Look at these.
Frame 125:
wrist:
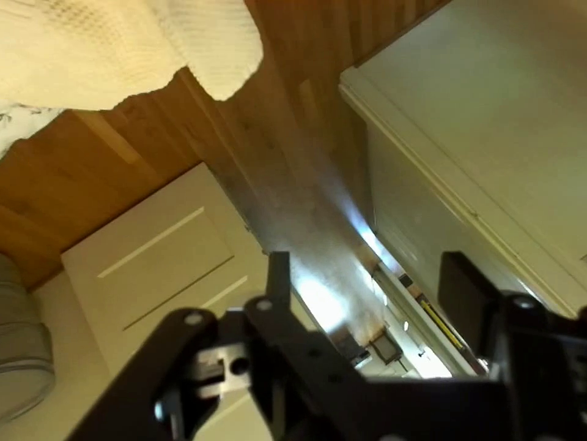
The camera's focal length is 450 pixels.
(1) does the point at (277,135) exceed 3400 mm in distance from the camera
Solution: No
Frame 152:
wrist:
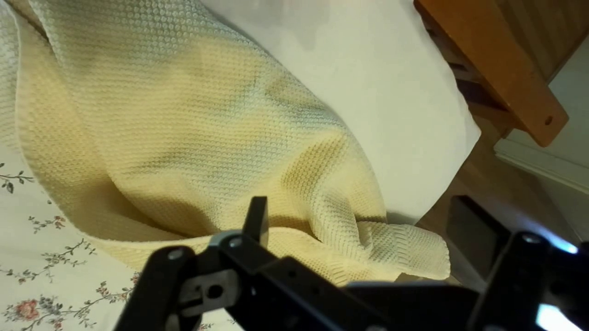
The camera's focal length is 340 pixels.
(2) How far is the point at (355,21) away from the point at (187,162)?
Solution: 203 mm
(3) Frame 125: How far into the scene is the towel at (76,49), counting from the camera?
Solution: 278 mm
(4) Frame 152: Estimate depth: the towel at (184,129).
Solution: 278 mm
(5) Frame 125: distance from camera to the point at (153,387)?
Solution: 91 mm
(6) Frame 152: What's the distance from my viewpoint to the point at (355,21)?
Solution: 319 mm
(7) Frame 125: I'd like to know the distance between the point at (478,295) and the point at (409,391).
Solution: 54 mm
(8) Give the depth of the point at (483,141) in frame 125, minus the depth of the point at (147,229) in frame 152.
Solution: 1277 mm
